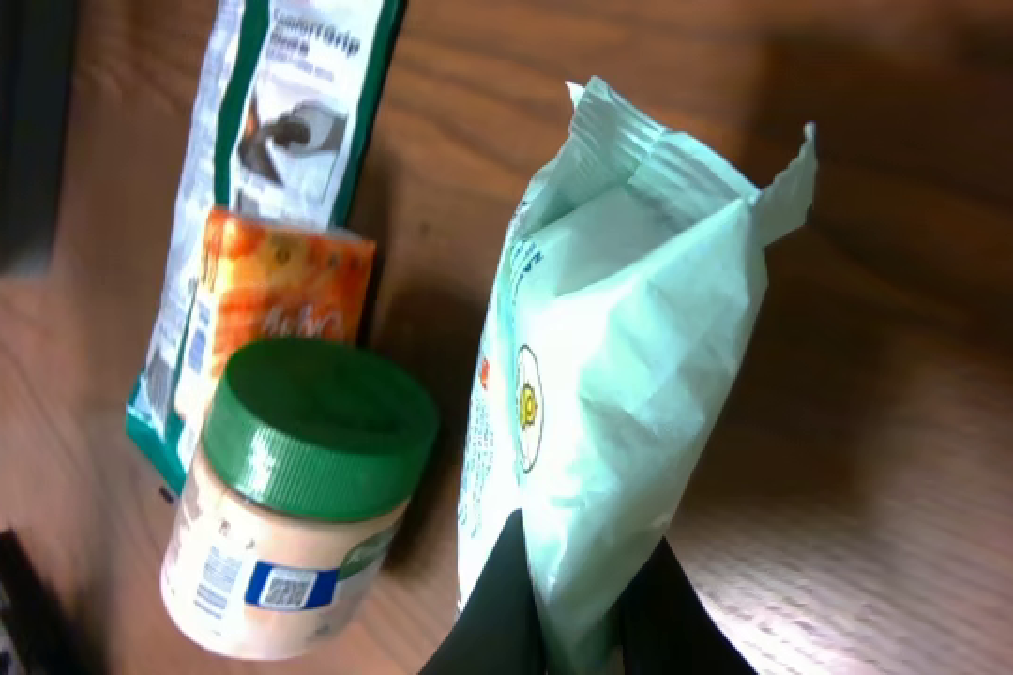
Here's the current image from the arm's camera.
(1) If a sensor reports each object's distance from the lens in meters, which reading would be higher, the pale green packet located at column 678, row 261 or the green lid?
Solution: the green lid
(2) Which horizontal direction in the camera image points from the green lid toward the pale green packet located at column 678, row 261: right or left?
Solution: right
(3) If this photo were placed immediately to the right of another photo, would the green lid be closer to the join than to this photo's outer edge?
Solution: yes
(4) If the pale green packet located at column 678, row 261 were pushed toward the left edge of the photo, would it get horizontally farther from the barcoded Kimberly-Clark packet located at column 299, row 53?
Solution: no
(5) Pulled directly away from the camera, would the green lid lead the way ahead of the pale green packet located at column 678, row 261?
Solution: yes
